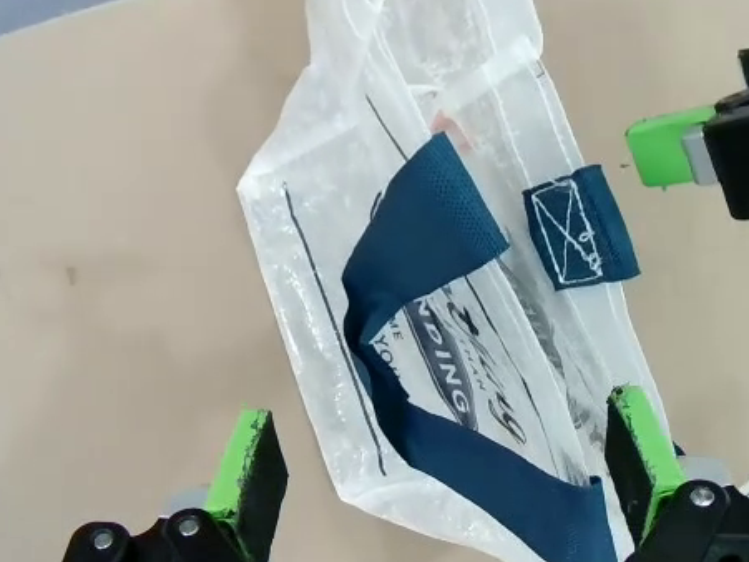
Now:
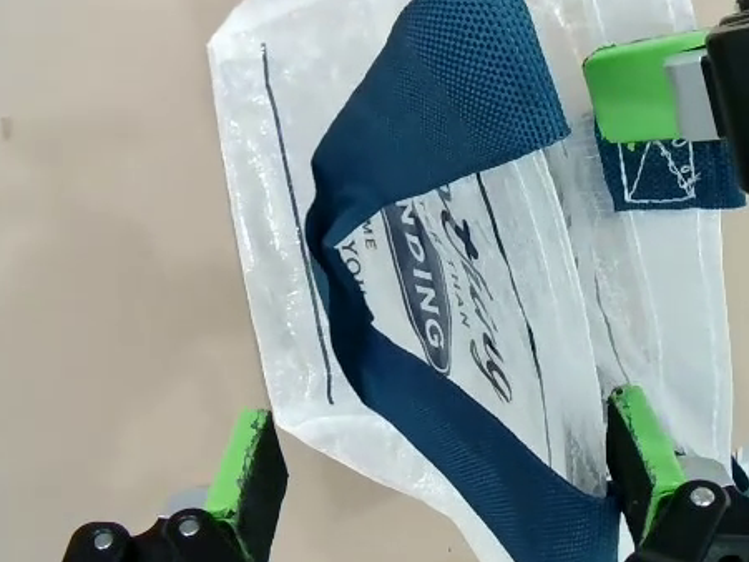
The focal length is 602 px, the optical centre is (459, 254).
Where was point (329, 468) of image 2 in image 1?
[389, 532]
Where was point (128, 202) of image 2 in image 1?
[189, 326]
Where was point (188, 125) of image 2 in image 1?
[230, 256]
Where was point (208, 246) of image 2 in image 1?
[262, 356]
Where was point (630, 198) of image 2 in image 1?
[563, 280]
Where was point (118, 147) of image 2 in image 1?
[174, 281]
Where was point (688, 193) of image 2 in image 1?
[597, 272]
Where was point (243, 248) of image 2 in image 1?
[291, 354]
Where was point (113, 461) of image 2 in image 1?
hidden
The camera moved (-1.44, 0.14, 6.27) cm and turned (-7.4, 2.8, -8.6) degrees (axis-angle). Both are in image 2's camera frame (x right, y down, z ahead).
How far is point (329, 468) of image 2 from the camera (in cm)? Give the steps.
Same point in image 1: (389, 532)
Lens distortion: too large to triangulate
Depth ≈ 37.6 cm
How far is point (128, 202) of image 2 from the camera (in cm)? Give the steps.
Same point in image 1: (189, 326)
Lens distortion: too large to triangulate
Depth ≈ 30.7 cm
